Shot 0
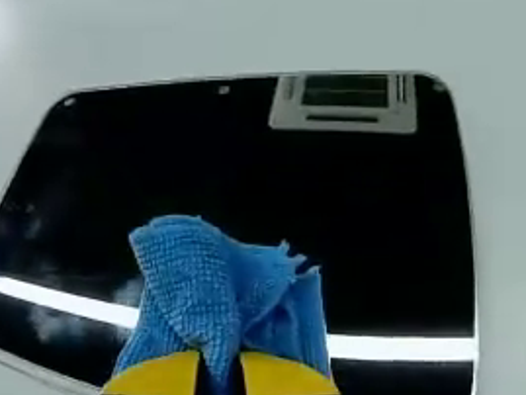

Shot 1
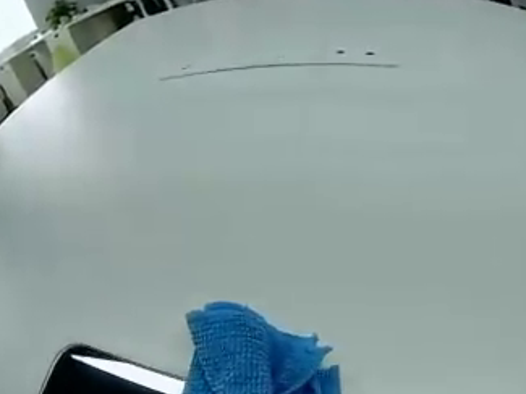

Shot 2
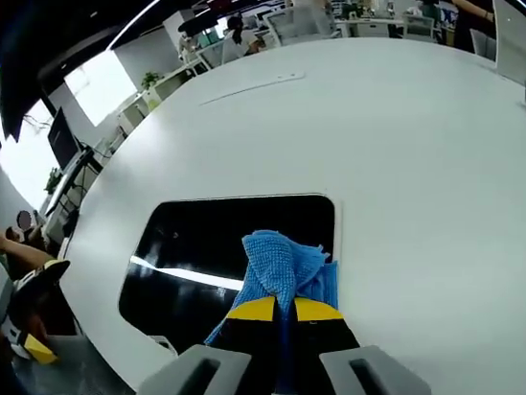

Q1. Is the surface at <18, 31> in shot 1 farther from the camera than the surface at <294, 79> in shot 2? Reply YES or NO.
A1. YES.

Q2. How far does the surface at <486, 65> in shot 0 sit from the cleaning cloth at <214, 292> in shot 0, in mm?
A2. ~181 mm.

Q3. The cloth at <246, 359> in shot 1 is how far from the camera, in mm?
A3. ~103 mm.

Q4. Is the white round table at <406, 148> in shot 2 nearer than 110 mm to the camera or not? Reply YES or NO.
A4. NO.

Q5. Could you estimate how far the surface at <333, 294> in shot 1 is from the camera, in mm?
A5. ~158 mm.

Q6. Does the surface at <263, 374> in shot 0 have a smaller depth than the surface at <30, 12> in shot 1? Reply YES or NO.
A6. YES.

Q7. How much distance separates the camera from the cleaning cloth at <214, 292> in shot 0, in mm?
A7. ~111 mm.

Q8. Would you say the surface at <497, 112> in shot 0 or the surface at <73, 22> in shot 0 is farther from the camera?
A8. The surface at <73, 22> in shot 0.

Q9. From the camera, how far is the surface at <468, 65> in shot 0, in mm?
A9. ~191 mm.

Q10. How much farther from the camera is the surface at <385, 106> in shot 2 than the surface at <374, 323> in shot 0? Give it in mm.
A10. 102 mm.

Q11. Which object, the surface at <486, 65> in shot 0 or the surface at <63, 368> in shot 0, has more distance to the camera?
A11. The surface at <486, 65> in shot 0.

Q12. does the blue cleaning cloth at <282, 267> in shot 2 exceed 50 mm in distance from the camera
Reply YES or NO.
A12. YES.

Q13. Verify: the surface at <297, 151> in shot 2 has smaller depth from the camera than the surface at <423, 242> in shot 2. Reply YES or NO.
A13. NO.

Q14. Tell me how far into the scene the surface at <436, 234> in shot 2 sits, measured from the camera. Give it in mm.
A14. ~112 mm.

